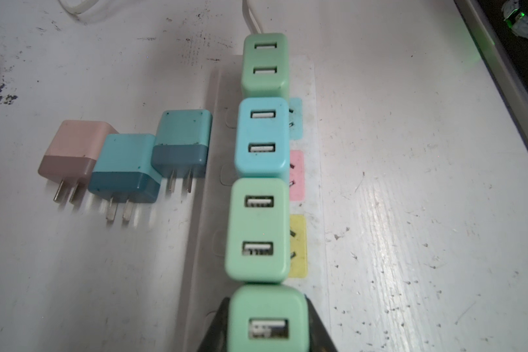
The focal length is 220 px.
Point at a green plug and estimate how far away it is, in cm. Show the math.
Pixel: (267, 333)
Opposite edges: (227, 333), (309, 333)
Span in pixels = 309 - 227 = 82 px
True span ≈ 2.6 cm
Depth = focal length × true span / span in pixels = 220 × 2.6 / 82 = 7.0 cm
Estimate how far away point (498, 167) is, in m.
0.173
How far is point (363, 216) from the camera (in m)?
0.164
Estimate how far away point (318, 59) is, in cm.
21.9
